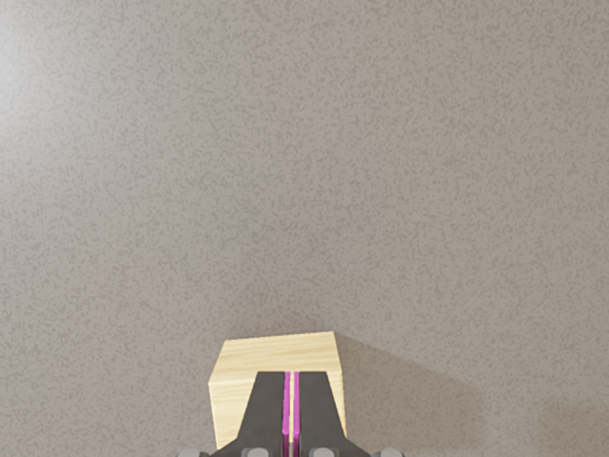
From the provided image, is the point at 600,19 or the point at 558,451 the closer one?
the point at 600,19

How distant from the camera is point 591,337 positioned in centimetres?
20.3

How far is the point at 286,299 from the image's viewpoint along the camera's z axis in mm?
196

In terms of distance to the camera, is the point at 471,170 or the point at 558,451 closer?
the point at 471,170

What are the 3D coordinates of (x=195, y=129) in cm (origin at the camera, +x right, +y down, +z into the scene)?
(-5.1, -4.6, 18.1)

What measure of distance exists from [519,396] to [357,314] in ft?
0.328

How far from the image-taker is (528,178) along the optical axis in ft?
0.616

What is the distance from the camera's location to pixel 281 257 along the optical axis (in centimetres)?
19.2

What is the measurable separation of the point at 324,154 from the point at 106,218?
110 millimetres

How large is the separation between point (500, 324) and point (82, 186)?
0.219 m

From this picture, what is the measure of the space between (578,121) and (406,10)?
3.79 inches

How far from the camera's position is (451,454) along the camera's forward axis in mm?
213

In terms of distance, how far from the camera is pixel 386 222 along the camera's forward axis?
0.624 ft

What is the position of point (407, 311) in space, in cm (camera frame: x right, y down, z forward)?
(5.3, 4.3, 19.8)

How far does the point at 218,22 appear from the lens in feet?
0.568

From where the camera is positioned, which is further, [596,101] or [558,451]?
[558,451]

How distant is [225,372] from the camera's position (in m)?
0.167
